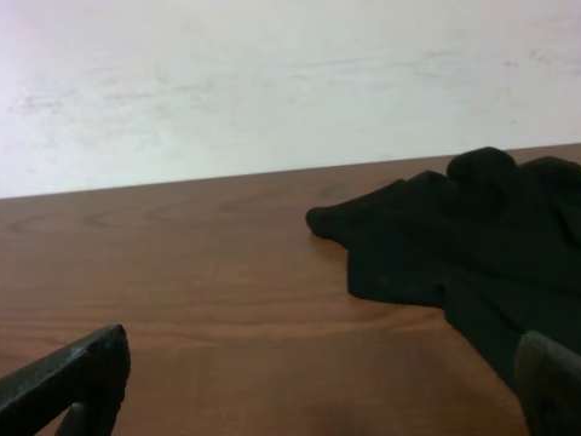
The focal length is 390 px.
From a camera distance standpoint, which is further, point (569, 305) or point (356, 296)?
point (356, 296)

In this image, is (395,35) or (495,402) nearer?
(495,402)

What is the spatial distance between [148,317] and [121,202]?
288mm

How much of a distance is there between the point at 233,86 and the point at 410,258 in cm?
36.2

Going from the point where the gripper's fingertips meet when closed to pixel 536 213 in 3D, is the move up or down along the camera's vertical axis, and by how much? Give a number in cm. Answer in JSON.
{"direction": "up", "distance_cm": 3.9}

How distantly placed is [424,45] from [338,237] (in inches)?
11.92

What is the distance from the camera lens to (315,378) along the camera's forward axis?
28.8 centimetres

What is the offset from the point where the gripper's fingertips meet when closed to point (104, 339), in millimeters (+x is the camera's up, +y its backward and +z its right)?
(8, 5, -48)

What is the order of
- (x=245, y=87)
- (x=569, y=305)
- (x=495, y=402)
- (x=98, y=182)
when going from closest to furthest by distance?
1. (x=495, y=402)
2. (x=569, y=305)
3. (x=245, y=87)
4. (x=98, y=182)

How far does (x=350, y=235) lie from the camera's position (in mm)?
414

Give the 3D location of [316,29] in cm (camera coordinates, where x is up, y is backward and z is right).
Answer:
(25.2, -52.1, 3.6)

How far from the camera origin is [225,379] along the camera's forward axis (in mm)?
301

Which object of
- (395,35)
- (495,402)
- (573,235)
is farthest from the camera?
(395,35)

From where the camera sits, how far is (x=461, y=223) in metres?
0.389

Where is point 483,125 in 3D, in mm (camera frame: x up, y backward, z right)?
(140, -569, 292)

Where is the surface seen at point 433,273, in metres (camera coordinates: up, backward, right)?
(-0.049, -0.343, 0.129)

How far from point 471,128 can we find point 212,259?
42.3 centimetres

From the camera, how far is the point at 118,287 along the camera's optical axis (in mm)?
423

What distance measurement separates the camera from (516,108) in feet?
1.811

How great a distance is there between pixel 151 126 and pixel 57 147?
16.0 centimetres

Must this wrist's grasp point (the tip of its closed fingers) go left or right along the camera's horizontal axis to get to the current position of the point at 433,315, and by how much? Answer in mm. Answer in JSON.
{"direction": "right", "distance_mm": 114}

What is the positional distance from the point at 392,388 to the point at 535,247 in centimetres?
19.1

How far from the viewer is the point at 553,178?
1.385 ft

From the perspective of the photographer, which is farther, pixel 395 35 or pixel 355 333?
pixel 395 35

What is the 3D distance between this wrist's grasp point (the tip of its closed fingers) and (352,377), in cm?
21.0

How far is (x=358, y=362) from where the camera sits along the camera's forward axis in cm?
29.3

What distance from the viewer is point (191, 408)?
11.18 inches
